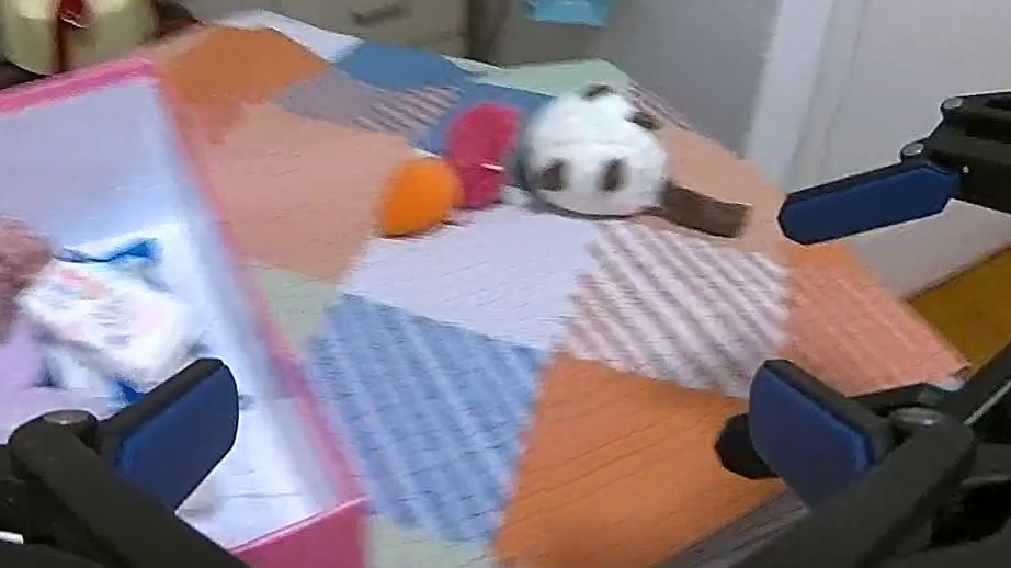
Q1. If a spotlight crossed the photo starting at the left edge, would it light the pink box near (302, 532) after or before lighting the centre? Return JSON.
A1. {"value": "before"}

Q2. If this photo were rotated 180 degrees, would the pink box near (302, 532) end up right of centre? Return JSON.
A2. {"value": "yes"}

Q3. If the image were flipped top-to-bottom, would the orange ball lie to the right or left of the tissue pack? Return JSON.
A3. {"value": "right"}

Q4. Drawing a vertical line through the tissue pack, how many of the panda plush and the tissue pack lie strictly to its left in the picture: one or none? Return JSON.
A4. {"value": "none"}

